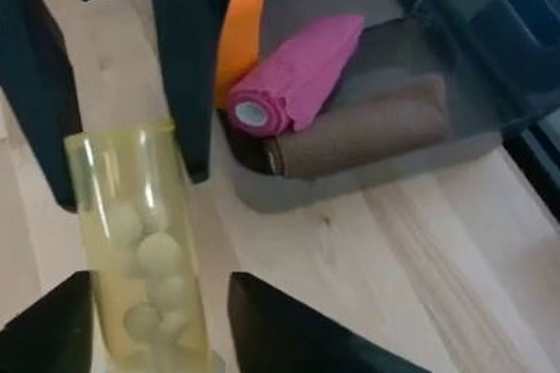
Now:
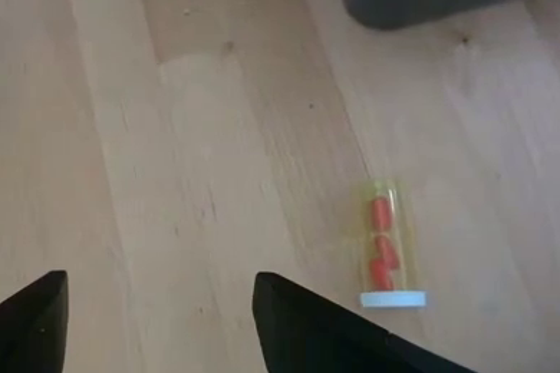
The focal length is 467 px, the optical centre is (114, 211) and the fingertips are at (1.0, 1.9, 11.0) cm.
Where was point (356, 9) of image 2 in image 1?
[245, 199]
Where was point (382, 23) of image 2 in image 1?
[266, 209]
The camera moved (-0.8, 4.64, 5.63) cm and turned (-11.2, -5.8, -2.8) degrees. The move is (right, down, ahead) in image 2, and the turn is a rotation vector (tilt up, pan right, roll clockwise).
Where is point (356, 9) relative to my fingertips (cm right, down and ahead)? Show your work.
Same point in image 1: (245, 199)
Lens distortion: small
Without the rotation = (245, 199) rotated by (11.2, 5.8, 2.8) degrees = (304, 112)
Disparity in y = 112 - 9 = 103 px
Pixels from centre = 112 - 211 = -99 px
Depth = (focal length · move down - pixels from centre · move ahead) / disparity = (467 · 4.64 - (-99) · 5.63) / 103 = (2166.88 - (-557.37)) / 103 = 2724.25 / 103 = 26.4 cm
Right of the camera ≈ 13.8 cm
Down from the camera ≈ -11.6 cm
From the fingertips = (right, down, depth) - fingertips = (13.8, -11.6, 26.4) - (1.0, 1.9, 11.0) = (12.8, -13.5, 15.4) cm
If I closed now, would that point be between the fingertips? no
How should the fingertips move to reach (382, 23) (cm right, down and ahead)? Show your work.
Same point in image 1: (266, 209)
Lens distortion: small
Without the rotation = (266, 209) rotated by (11.2, 5.8, 2.8) degrees = (326, 124)
Disparity in y = 124 - 23 = 101 px
Pixels from centre = 124 - 211 = -87 px
Depth = (focal length · move down - pixels from centre · move ahead) / disparity = (467 · 4.64 - (-87) · 5.63) / 101 = (2166.88 - (-489.81)) / 101 = 2656.69 / 101 = 26.3 cm
Right of the camera ≈ 15.3 cm
Down from the camera ≈ -10.7 cm
From the fingertips = (right, down, depth) - fingertips = (15.3, -10.7, 26.3) - (1.0, 1.9, 11.0) = (14.3, -12.6, 15.3) cm
If I closed now, would that point be between the fingertips? no
